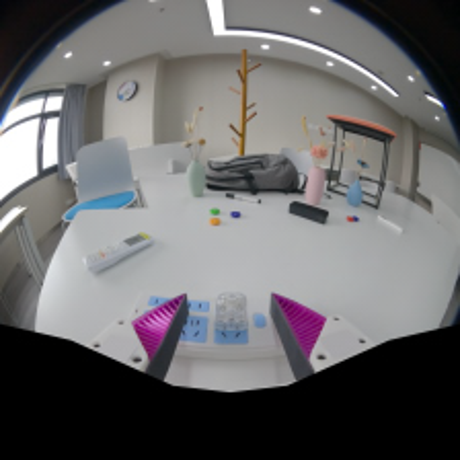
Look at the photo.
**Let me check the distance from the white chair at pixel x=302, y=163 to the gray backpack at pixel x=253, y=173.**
105.1cm

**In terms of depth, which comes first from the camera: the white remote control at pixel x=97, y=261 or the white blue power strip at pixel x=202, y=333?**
the white blue power strip

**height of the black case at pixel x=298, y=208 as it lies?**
3.6cm

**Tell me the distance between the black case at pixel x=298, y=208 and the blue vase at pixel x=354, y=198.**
41.0cm

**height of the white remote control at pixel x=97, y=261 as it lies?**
2.9cm

